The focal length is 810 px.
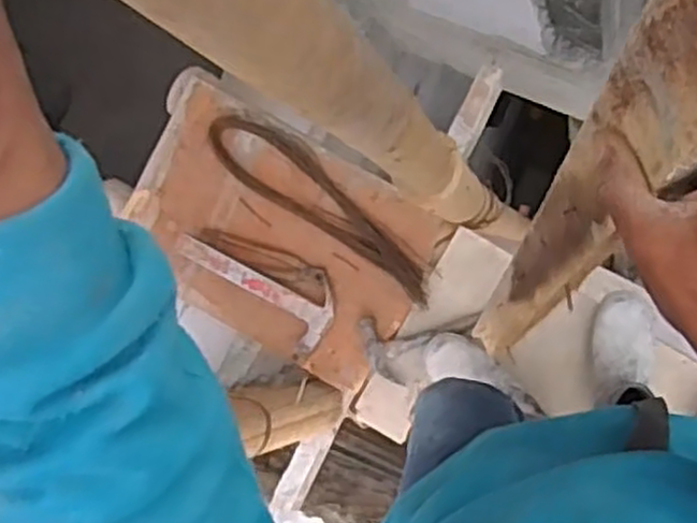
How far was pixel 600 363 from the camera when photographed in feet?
3.935

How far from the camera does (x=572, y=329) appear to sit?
125.4cm

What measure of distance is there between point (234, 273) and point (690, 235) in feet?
3.556

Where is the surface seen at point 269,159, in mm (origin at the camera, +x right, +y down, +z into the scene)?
(-122, -163, 1367)

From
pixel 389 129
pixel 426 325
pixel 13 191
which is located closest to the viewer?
pixel 13 191

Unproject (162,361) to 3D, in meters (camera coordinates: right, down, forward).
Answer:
(-0.057, 0.032, 0.271)

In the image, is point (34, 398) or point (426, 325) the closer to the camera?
point (34, 398)

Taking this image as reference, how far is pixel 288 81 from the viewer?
45.8 cm

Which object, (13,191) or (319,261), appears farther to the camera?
(319,261)

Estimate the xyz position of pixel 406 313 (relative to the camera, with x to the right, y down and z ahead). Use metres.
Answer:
(0.096, 0.084, 1.307)

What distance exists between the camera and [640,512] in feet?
1.218

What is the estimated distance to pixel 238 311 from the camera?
137.9 centimetres

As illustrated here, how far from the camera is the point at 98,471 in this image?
259mm

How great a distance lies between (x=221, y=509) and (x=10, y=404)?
0.093 metres

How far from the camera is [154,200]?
1405 millimetres

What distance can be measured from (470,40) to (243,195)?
1.131 meters

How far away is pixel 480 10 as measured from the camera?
182.9 centimetres

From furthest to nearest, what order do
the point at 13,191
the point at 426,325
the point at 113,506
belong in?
1. the point at 426,325
2. the point at 113,506
3. the point at 13,191

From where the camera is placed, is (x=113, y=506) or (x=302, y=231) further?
(x=302, y=231)

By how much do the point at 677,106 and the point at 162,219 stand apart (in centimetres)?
118.0

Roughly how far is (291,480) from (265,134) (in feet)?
1.974

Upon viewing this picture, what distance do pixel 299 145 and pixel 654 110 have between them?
3.478 feet

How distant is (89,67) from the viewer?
2751 mm
